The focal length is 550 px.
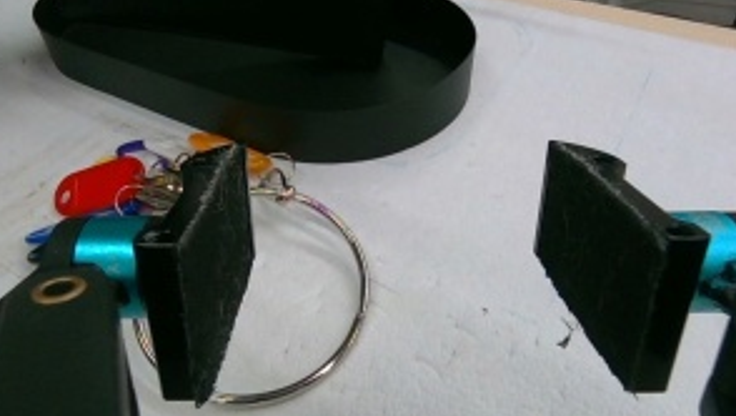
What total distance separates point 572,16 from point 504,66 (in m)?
0.089

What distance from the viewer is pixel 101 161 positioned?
0.887 feet

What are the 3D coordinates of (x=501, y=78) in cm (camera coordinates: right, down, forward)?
(7.7, -7.4, 31.6)

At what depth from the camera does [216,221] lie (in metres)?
0.088

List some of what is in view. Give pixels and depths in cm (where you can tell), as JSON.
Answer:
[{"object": "coloured key tags", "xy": [101, 184], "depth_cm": 23.6}, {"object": "key ring", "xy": [306, 289]}]

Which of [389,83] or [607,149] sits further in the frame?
[389,83]

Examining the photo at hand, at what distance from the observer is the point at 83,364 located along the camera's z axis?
5.8cm

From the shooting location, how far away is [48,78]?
0.335 meters

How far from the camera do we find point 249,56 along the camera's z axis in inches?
13.50

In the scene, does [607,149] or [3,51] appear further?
[3,51]

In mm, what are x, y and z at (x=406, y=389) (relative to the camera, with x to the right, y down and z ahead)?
(13, 59, 178)

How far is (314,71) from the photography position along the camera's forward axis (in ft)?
1.073

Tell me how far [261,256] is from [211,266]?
137 millimetres

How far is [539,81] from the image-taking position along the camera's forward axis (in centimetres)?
31.4

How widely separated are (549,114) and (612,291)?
222mm

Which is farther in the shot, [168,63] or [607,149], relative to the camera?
[168,63]

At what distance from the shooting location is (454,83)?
269 millimetres

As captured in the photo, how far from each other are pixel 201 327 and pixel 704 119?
290mm
